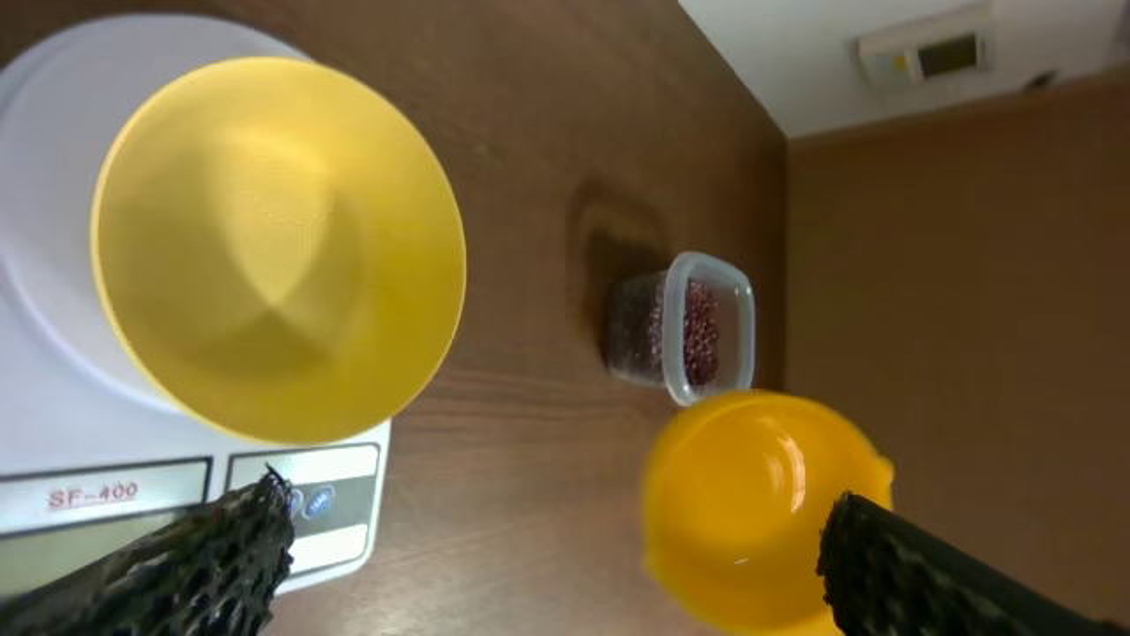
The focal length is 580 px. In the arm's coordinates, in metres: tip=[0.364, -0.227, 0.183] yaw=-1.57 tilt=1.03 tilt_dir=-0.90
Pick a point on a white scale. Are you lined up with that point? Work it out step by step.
White scale: pixel (112, 461)
Going straight down, the gripper lands at: (170, 443)
Offset right in the image ~ -0.016 m
Offset up in the image ~ -0.005 m
Image right, in the arm's axes = (cos(yaw), sin(yaw)) = (cos(-1.57), sin(-1.57)) = (0.001, -1.000)
Image up, in the arm's axes = (-sin(yaw), cos(yaw)) = (1.000, 0.001)
Move = offset right * image right + offset up * image up = -0.016 * (0.001, -1.000) + (-0.005) * (1.000, 0.001) = (-0.005, 0.016) m
New position = tip + move = (0.364, -0.227) + (-0.005, 0.016) = (0.359, -0.211) m
Length of the move = sqrt((-0.005)**2 + 0.016**2) = 0.017 m
Lined up (within 0.02 m)? 0.017 < 0.02, so yes
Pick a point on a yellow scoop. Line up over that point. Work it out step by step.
Yellow scoop: pixel (760, 456)
Going straight down, the gripper lands at: (170, 443)
Offset right in the image ~ 0.091 m
Offset up in the image ~ 0.002 m
Image right, in the arm's axes = (cos(yaw), sin(yaw)) = (cos(-1.57), sin(-1.57)) = (0.001, -1.000)
Image up, in the arm's axes = (-sin(yaw), cos(yaw)) = (1.000, 0.001)
Move = offset right * image right + offset up * image up = 0.091 * (0.001, -1.000) + 0.002 * (1.000, 0.001) = (0.002, -0.091) m
New position = tip + move = (0.364, -0.227) + (0.002, -0.091) = (0.366, -0.318) m
Length of the move = sqrt(0.002**2 + (-0.091)**2) = 0.091 m
Lined up to begin with (within 0.02 m)? 0.091 >= 0.02, so no
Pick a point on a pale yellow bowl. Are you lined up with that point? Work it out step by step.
Pale yellow bowl: pixel (276, 232)
Going straight down, the gripper lands at: (170, 443)
Offset right in the image ~ 0.022 m
Offset up in the image ~ 0.077 m
Image right, in the arm's axes = (cos(yaw), sin(yaw)) = (cos(-1.57), sin(-1.57)) = (0.001, -1.000)
Image up, in the arm's axes = (-sin(yaw), cos(yaw)) = (1.000, 0.001)
Move = offset right * image right + offset up * image up = 0.022 * (0.001, -1.000) + 0.077 * (1.000, 0.001) = (0.077, -0.022) m
New position = tip + move = (0.364, -0.227) + (0.077, -0.022) = (0.441, -0.249) m
Length of the move = sqrt(0.077**2 + (-0.022)**2) = 0.080 m
Lined up (within 0.02 m)? 0.080 >= 0.02, so no
